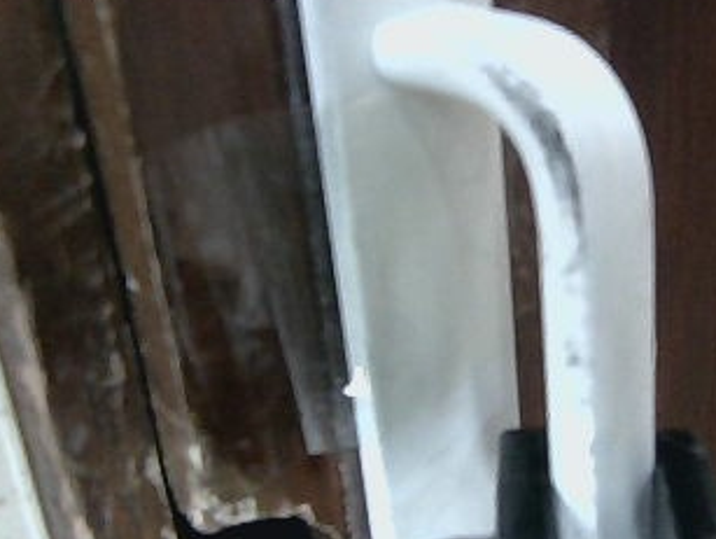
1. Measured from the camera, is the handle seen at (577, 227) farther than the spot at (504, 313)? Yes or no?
No.
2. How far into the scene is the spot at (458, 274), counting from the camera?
Maybe 14.5 centimeters.
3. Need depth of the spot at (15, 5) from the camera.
Close to 11.4 centimeters.
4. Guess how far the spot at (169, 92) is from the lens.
Around 12.1 centimeters.
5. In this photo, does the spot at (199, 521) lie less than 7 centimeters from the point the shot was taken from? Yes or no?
No.
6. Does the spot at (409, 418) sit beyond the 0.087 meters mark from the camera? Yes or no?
Yes.
